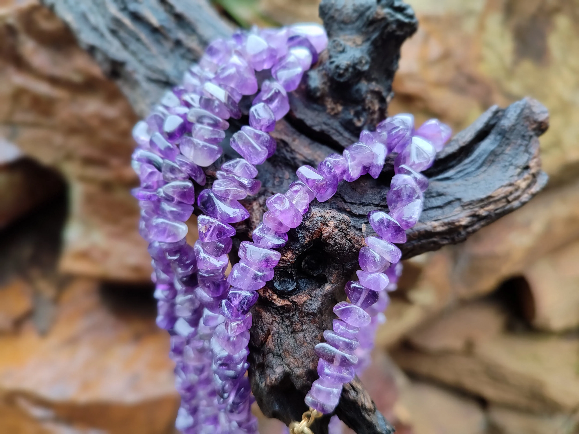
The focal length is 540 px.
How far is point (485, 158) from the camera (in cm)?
10.8
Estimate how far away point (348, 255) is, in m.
0.097
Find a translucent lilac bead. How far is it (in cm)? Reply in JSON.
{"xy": [221, 208], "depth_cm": 9.8}
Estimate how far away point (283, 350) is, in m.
0.094
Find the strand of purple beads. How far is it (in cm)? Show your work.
Location: (369, 256)
Edge pixels: (307, 404), (406, 114)
Apparent size = √((406 - 307)² + (404 - 114)²) = 306 px
Actual size ≈ 5.4 cm
Distance from the camera = focal length × actual size / apparent size = 540 × 5.4 / 306 = 9.5 cm
